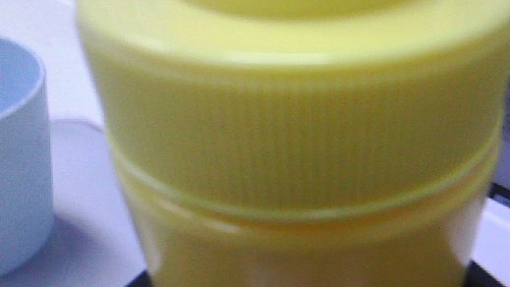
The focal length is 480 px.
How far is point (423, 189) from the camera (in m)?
0.06
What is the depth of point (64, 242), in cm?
22.2
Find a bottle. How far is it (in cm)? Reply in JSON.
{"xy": [300, 85], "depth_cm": 4.9}
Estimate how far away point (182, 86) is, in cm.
5.2
